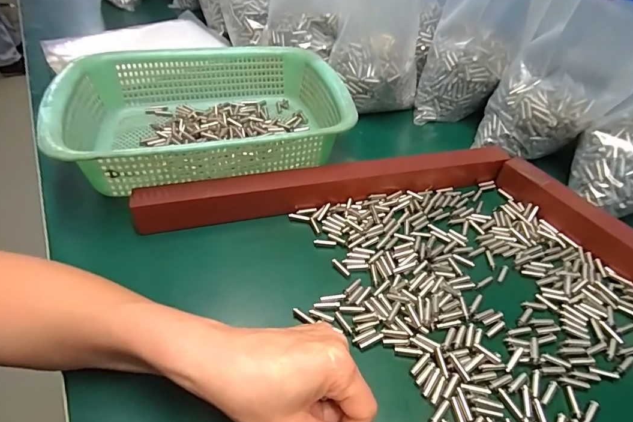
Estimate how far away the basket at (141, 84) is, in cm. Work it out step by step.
Endpoints: (35, 138), (349, 94)
True size ≈ 36.8 cm
Apparent size = √((349 - 35)² + (138 - 94)²) = 317 px
Focal length ≈ 370 px
Distance from the camera = focal length · true size / apparent size = 370 · 36.8 / 317 = 43.0 cm
